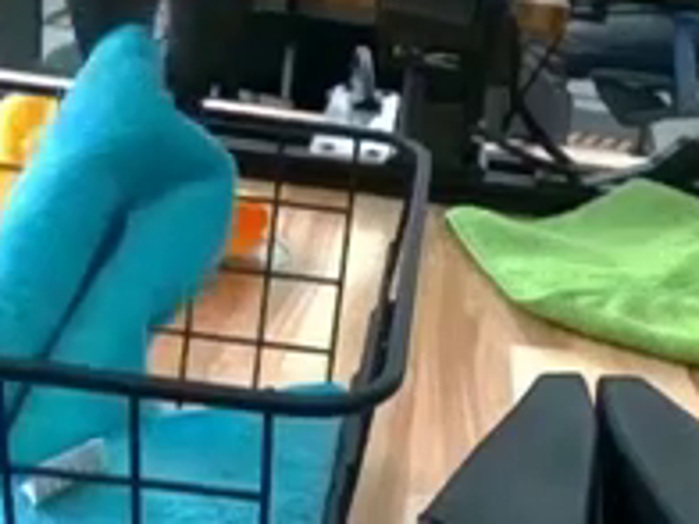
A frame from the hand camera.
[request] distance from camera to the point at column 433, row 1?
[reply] approximately 28 inches
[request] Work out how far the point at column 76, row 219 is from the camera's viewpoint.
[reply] approximately 13 inches
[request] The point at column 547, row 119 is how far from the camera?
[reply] approximately 34 inches
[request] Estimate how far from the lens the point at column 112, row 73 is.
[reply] approximately 14 inches
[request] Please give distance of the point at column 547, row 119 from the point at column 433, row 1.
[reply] approximately 7 inches
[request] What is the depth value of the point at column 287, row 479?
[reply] approximately 14 inches
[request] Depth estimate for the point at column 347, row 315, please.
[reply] approximately 23 inches
